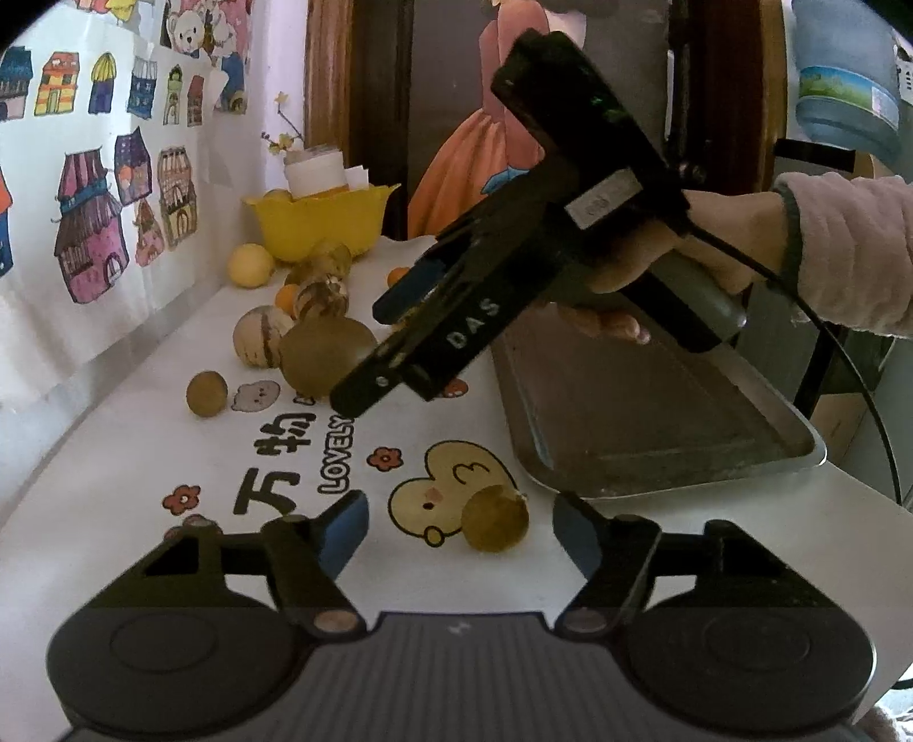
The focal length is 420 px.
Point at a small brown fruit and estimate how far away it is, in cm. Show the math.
Pixel: (496, 516)
Endpoints: (495, 484), (495, 552)
Size in the image = 552 - 484 = 68 px
Actual size ~ 2.7 cm
Distance = focal length * actual size / size in the image = 420 * 2.7 / 68 = 16.7 cm
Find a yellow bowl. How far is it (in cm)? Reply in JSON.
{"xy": [350, 217], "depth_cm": 48.9}
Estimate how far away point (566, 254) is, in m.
0.146
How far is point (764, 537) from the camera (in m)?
0.164
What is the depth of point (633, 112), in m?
0.764
